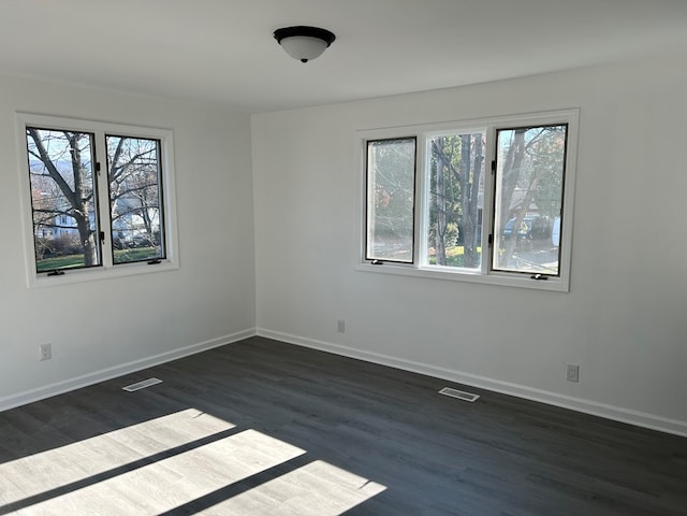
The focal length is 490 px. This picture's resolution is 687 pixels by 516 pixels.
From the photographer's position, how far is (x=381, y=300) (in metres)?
4.61

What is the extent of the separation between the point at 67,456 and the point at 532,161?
376cm

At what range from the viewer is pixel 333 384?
13.7ft

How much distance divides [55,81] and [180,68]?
1141mm

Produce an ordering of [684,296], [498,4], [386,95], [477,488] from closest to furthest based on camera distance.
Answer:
1. [498,4]
2. [477,488]
3. [684,296]
4. [386,95]

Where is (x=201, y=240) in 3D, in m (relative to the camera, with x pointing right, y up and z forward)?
(-1.44, 0.18, 4.95)

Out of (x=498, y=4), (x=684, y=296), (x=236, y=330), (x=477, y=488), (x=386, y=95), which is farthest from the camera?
(x=236, y=330)

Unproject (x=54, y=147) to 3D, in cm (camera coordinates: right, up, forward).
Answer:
(-228, 87, 385)

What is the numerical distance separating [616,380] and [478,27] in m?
2.56

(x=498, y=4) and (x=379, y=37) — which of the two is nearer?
(x=498, y=4)

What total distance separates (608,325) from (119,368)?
3.99 meters

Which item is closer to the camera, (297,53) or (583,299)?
(297,53)

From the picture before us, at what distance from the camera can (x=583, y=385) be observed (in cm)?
358

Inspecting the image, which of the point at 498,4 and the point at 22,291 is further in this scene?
the point at 22,291

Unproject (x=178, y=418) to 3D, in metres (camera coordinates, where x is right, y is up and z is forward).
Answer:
(-1.19, -1.16, 3.52)

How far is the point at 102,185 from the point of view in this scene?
4.13 m

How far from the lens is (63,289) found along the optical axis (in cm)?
393

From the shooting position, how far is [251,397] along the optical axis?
3.89m

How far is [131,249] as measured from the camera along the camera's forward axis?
4.44 m

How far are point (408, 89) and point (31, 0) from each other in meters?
2.72

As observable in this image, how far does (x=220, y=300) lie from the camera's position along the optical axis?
521 cm

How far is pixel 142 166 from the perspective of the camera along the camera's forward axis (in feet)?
14.6

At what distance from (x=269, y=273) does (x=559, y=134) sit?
3221mm
